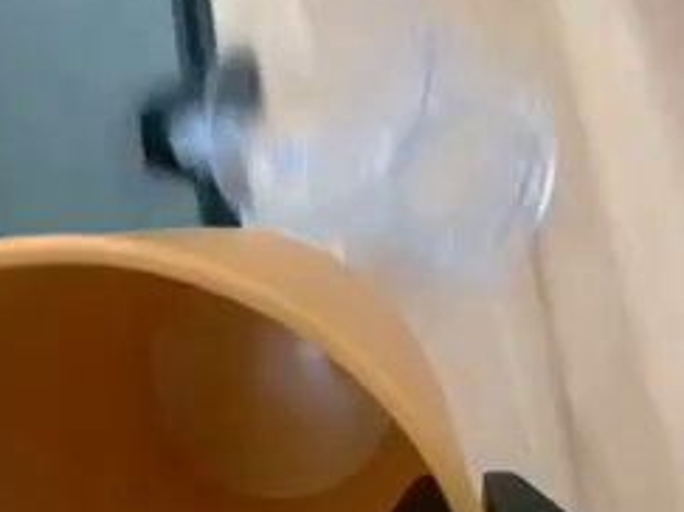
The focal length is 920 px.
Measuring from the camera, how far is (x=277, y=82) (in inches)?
14.25

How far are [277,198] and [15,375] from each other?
22.4 centimetres

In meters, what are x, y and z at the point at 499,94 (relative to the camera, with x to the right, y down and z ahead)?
(0.052, -0.053, 0.305)

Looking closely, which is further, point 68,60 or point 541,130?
point 68,60

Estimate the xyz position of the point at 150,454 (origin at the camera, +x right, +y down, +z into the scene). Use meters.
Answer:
(-0.035, 0.036, 0.164)

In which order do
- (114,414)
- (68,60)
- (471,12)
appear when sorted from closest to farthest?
(114,414) → (471,12) → (68,60)

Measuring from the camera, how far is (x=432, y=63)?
1.057 ft

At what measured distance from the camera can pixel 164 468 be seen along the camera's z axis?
0.165m

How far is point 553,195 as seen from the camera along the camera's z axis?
286 mm

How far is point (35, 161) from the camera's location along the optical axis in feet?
6.049

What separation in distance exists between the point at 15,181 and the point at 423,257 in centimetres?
170.8

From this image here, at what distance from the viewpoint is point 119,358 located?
15.7cm

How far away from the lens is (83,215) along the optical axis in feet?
5.670

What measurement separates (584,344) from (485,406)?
0.122 ft

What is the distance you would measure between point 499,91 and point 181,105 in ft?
0.455

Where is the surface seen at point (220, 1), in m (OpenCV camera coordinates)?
(-0.049, -0.104, 0.389)

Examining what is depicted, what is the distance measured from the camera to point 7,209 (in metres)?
1.864

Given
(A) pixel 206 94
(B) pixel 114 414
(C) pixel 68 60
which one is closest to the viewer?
(B) pixel 114 414

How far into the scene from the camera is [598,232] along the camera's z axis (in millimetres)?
275

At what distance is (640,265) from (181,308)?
0.507 ft

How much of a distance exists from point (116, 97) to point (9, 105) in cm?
33.2

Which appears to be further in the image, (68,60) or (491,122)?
(68,60)
